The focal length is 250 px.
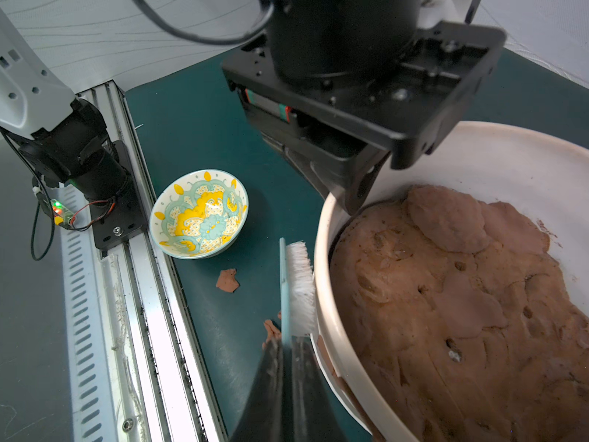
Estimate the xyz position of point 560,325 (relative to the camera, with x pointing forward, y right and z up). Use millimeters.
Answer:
(182, 180, -66)

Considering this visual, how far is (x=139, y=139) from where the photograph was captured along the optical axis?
1.517 ft

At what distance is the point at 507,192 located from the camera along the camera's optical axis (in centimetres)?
21.2

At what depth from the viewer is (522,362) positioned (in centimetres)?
17.3

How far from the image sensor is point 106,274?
328 millimetres

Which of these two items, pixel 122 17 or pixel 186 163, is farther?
pixel 122 17

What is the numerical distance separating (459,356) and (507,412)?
0.034m

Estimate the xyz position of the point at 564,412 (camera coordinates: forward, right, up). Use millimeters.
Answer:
(159, 158, -106)

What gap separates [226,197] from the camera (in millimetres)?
355

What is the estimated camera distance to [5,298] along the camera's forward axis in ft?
1.035

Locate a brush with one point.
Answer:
(299,283)

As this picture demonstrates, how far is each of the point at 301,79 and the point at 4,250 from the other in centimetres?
52.2

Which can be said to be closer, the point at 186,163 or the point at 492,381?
the point at 492,381

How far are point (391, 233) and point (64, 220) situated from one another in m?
0.449

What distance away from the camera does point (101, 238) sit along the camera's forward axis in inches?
13.62

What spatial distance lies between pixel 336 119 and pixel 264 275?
0.256 meters

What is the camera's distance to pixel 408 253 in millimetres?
210

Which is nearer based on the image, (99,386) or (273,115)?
(273,115)
